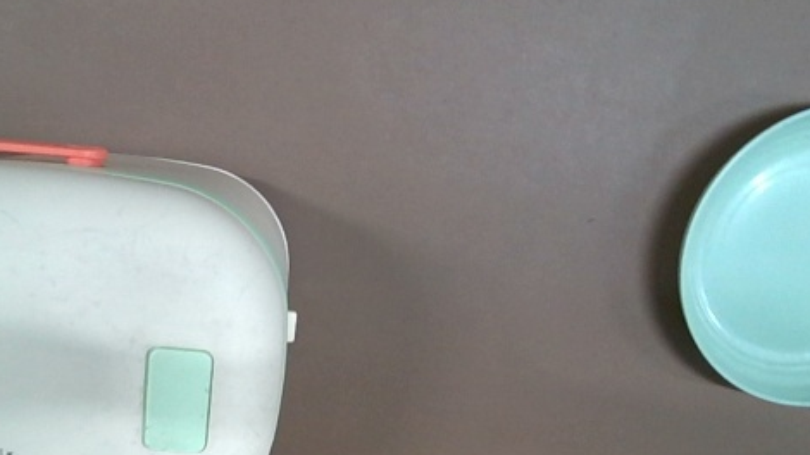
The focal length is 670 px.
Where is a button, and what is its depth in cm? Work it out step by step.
Position in the image: (178, 374)
Endpoints: (146, 398), (210, 402)
Size in pixels = √((210 − 146)² + (402 − 398)²) = 64 px
Actual size ≈ 2.5 cm
Depth = focal length × actual size / size in pixels = 670 × 2.5 / 64 = 26.2 cm
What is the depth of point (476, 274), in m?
0.438
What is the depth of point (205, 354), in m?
0.256
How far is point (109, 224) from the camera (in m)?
0.247
